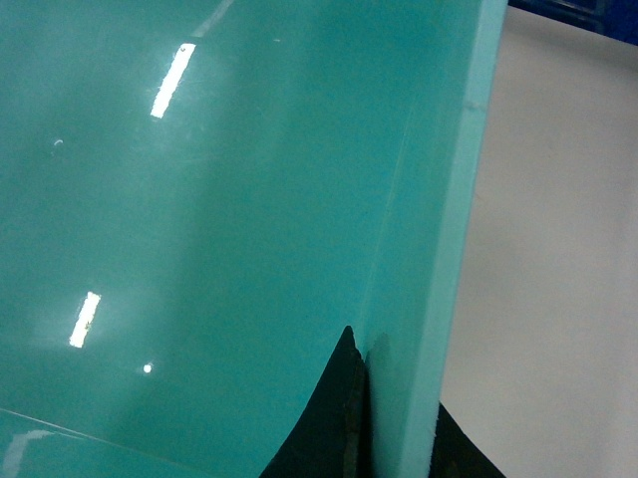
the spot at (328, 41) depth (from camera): 166mm.
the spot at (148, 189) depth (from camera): 166mm.
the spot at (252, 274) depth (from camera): 160mm.
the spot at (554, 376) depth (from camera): 245mm.
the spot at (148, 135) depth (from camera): 168mm.
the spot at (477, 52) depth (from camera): 62mm.
